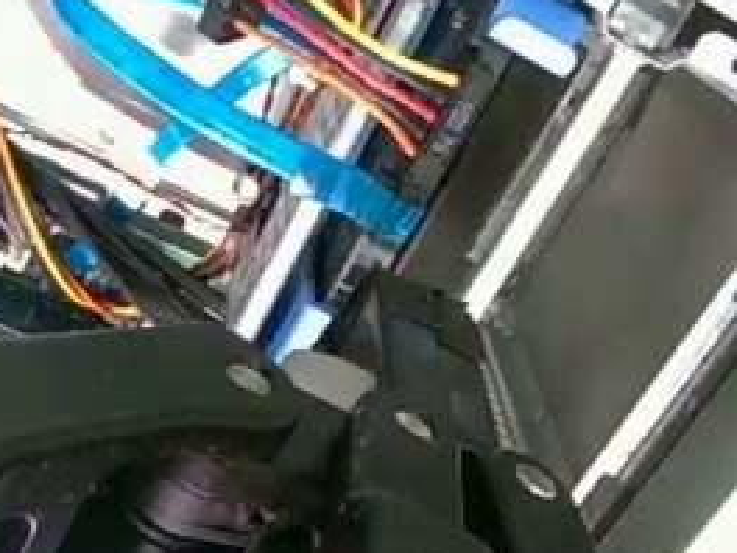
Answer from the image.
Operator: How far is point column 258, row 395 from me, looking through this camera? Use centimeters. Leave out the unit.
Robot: 11.5
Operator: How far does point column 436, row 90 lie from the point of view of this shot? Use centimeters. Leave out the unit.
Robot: 20.9
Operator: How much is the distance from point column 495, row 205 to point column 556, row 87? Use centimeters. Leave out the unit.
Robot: 2.5
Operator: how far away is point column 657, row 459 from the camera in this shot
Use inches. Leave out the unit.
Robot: 8.9
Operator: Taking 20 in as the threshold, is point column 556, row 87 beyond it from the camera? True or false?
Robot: False.
